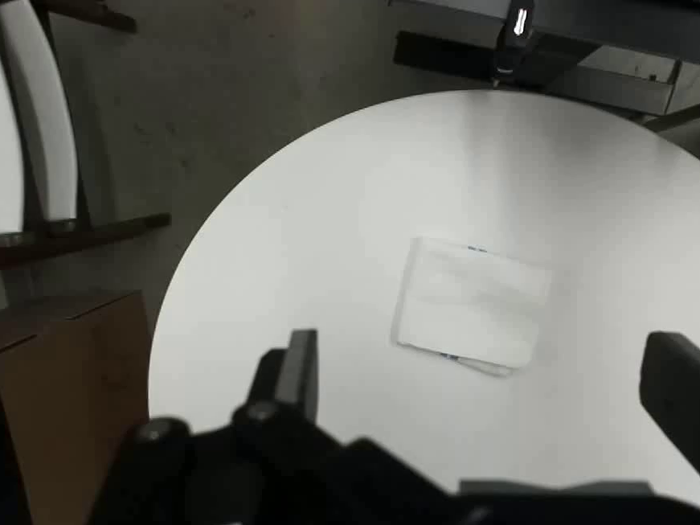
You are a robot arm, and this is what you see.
> need distance the folded cloth at (473,305) to the table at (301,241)
About 9.3 inches
> Quick check: width of the folded cloth?
About 7.0 inches
> I'd like the distance from the camera to the table.
About 30.3 inches
> What depth does the camera see the folded cloth at?
About 29.1 inches
